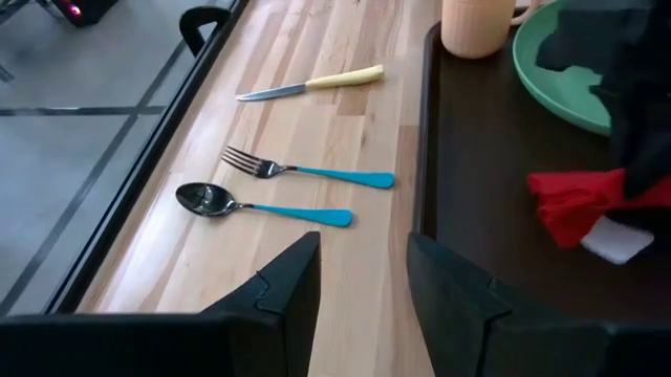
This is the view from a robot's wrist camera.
### Moving the tray @ x=495, y=139 the greatest distance sideways to touch a side border, which border, left or right, would it touch?
Left

### Between the tray @ x=495, y=139 and the image centre, which has the larger pixel x-coordinate, the centre or the object?
The object

